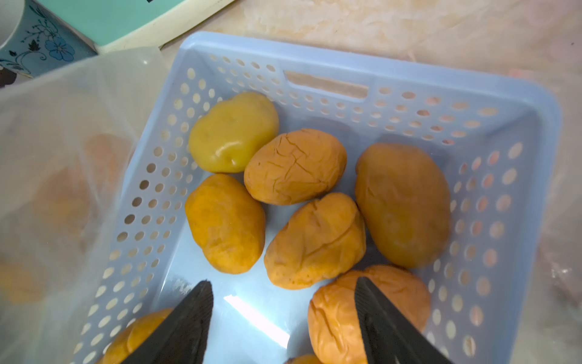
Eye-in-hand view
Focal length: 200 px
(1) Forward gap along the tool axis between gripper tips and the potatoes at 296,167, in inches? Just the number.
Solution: 3.2
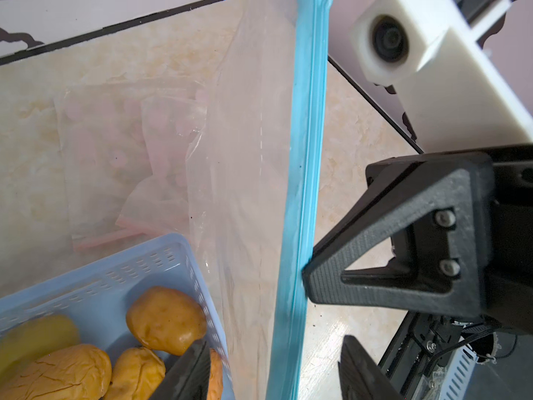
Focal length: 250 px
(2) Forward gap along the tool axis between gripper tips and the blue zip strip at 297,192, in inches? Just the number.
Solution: 1.5
